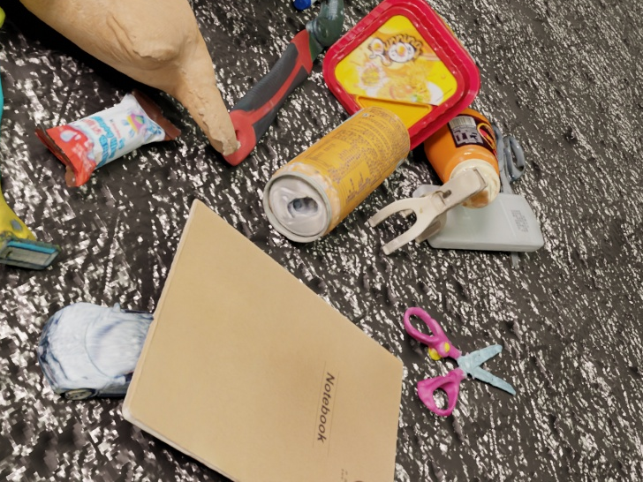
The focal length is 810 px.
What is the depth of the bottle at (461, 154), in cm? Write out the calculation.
Edges: (440, 128), (495, 197)
True size across the view ≈ 7.8 cm
Size in the image = √((495 - 440)² + (197 - 128)²) = 88 px
Depth = focal length × true size / size in the image = 810 × 7.8 / 88 = 71.8 cm
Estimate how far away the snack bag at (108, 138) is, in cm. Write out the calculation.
Edges: (57, 158), (157, 106)
True size across the view ≈ 7.1 cm
Size in the image = √((157 - 57)² + (158 - 106)²) = 113 px
Depth = focal length × true size / size in the image = 810 × 7.1 / 113 = 50.9 cm
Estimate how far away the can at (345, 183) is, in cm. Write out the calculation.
Edges: (273, 227), (401, 120)
True size across the view ≈ 12.9 cm
Size in the image = √((401 - 273)² + (227 - 120)²) = 167 px
Depth = focal length × true size / size in the image = 810 × 12.9 / 167 = 62.6 cm
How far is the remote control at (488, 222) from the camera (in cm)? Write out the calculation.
Edges: (427, 239), (543, 239)
True size across the view ≈ 10.8 cm
Size in the image = 543 - 427 = 116 px
Depth = focal length × true size / size in the image = 810 × 10.8 / 116 = 75.4 cm
